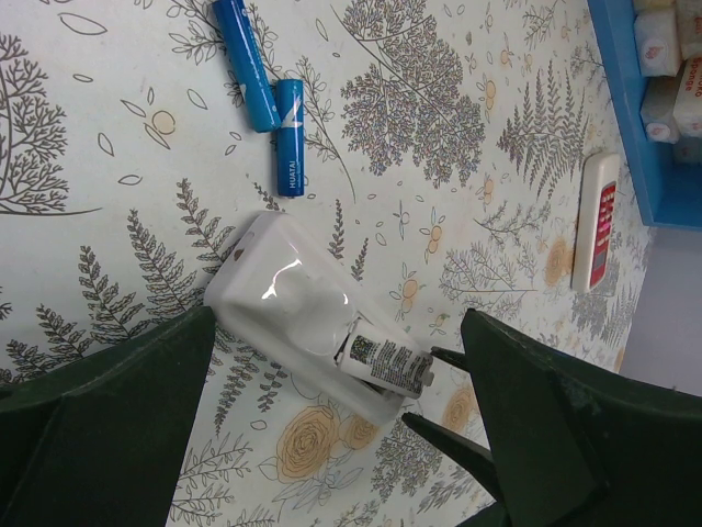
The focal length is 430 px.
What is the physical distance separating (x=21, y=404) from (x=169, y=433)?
0.050 meters

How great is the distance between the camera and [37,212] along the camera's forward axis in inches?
4.70

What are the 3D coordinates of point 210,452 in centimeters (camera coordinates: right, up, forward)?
(-5.4, -7.6, 17.5)

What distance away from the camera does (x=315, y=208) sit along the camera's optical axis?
18.7cm

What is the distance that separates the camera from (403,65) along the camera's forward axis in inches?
8.08

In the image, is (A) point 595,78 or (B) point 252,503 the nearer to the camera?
(B) point 252,503

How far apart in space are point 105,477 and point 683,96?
0.529 metres

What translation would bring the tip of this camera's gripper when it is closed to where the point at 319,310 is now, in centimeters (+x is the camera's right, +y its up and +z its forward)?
(-0.8, 0.1, 2.3)

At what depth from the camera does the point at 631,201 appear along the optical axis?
1.694ft

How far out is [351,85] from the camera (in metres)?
0.187

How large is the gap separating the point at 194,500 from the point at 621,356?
26.90 inches

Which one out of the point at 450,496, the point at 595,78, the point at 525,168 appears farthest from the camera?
the point at 595,78

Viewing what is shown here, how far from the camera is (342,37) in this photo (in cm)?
17.8

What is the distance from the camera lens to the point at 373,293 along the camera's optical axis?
22.4cm

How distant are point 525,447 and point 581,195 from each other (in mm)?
365

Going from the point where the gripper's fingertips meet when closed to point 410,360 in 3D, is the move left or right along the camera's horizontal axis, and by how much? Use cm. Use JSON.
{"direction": "right", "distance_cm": 3.4}

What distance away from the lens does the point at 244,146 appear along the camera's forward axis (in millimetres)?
158

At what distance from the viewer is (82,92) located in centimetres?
12.1

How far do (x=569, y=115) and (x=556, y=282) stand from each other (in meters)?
0.148

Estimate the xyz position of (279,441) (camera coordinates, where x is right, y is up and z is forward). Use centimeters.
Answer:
(-3.0, -8.1, 20.0)

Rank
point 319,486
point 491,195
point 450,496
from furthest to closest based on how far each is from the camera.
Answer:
point 450,496, point 491,195, point 319,486

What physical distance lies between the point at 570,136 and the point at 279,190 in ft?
0.976

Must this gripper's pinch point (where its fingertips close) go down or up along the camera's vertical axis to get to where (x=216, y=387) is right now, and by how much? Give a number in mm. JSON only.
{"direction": "down", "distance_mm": 30}

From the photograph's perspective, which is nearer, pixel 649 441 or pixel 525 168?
pixel 649 441

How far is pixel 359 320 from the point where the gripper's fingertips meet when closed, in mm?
38

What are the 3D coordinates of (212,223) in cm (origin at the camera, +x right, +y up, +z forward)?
(-4.7, 1.6, 15.6)

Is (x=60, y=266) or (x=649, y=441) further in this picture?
(x=60, y=266)
